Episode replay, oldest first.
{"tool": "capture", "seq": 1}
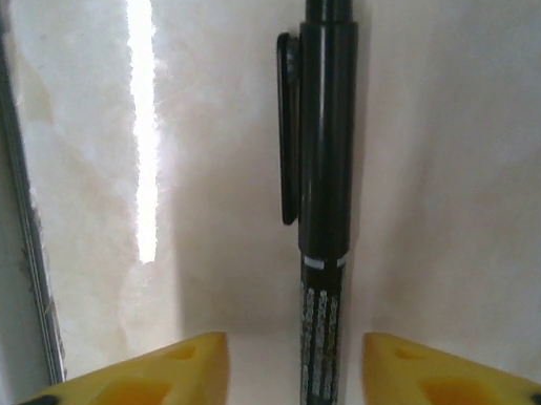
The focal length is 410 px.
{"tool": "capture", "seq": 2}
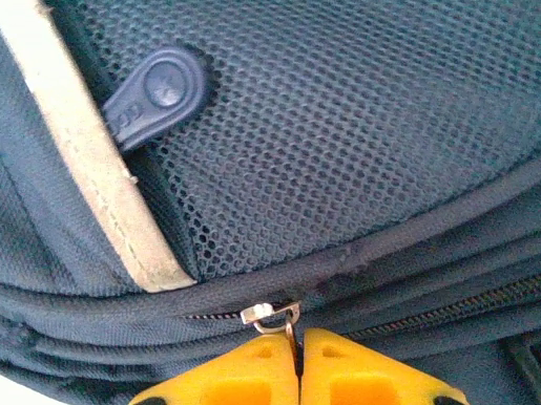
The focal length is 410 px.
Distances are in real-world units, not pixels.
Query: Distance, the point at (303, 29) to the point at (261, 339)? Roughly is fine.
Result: 6cm
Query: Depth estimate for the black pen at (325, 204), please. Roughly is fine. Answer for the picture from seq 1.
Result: 8cm
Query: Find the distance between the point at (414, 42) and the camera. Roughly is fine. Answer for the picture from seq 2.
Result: 8cm
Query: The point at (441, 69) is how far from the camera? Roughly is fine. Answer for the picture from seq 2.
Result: 8cm
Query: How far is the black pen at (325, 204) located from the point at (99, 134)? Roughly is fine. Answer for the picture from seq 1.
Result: 5cm
